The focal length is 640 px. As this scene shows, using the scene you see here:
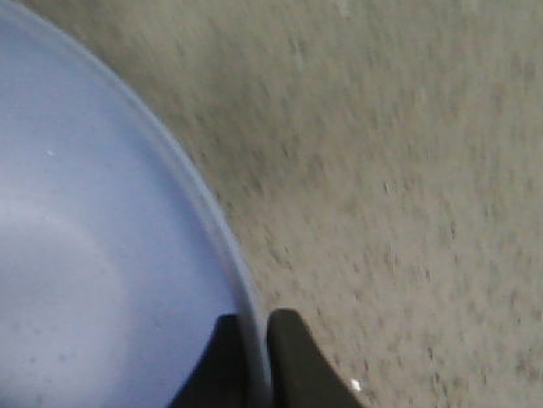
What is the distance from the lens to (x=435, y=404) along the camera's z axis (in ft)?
0.916

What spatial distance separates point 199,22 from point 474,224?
16.9cm

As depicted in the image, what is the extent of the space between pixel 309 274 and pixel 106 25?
16.6cm

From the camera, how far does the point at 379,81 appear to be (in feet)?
1.028

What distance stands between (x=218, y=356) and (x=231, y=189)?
0.688ft

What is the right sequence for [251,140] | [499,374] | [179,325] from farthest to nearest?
[251,140]
[499,374]
[179,325]

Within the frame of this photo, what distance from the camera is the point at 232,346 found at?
0.099m

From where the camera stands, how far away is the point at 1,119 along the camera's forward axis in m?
0.134

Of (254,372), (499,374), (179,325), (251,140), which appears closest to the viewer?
(254,372)

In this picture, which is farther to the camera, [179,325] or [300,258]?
[300,258]

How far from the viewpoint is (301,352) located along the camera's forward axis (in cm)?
9.9

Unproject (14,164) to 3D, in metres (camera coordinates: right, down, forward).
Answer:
(-0.056, -0.009, 0.140)

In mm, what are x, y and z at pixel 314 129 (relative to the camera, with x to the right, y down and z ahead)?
(21, -36, 308)

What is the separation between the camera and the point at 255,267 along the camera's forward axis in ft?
0.961

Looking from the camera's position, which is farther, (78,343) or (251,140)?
(251,140)

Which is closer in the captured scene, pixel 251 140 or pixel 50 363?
pixel 50 363

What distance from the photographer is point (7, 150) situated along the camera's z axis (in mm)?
138

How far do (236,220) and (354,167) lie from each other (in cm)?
6.2

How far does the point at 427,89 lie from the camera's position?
0.311 m

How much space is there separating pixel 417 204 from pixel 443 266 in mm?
31

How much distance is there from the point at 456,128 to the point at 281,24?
102 millimetres

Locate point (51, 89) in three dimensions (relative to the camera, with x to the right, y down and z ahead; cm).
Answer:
(-4.5, -2.4, 13.1)

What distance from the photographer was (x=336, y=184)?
301 millimetres
